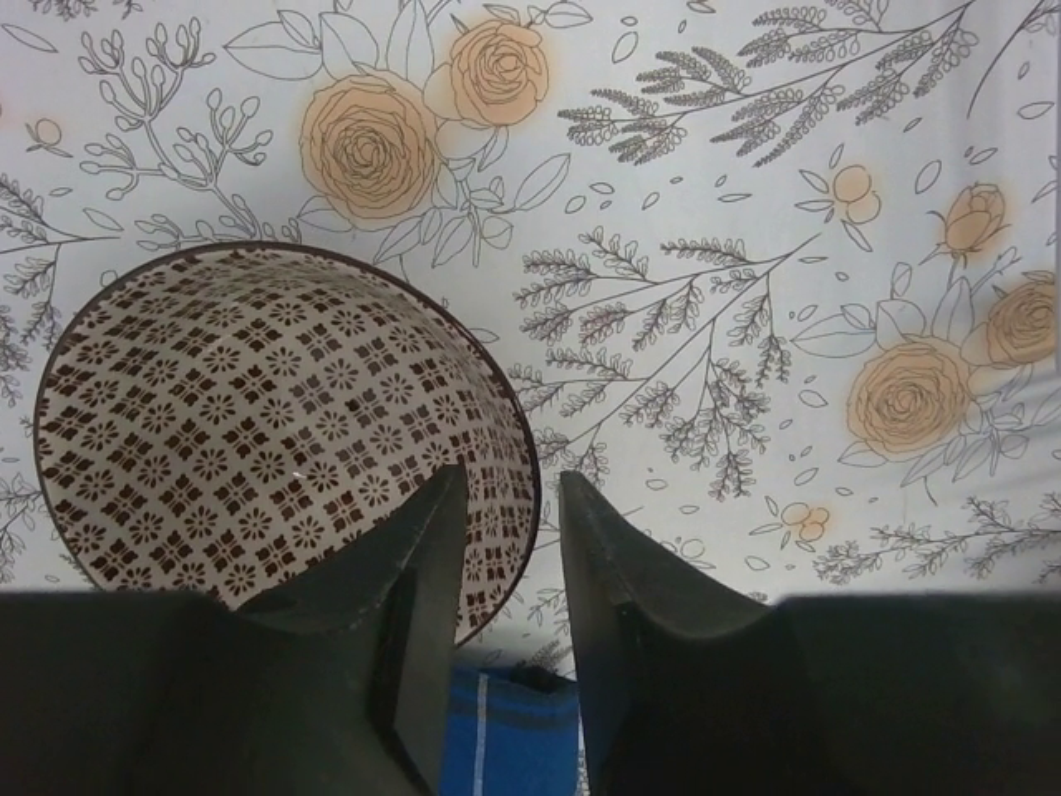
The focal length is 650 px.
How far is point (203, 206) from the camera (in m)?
0.187
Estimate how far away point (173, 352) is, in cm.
16.8
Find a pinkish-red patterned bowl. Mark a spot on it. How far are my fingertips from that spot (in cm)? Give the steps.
Where the fingertips would meet: at (511, 482), depth ≈ 14.9 cm
Pinkish-red patterned bowl: at (249, 398), depth ≈ 19.3 cm
Ahead = object depth - fingertip depth = 19.3 - 14.9 = 4.4 cm
Right of the fingertips ≈ -7.9 cm
Down from the fingertips ≈ -2.0 cm
Straight-line distance = √(ahead² + right² + down²) = √(4.4² + (-7.9)² + (-2.0)²) = 9.3 cm
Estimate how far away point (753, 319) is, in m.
0.198
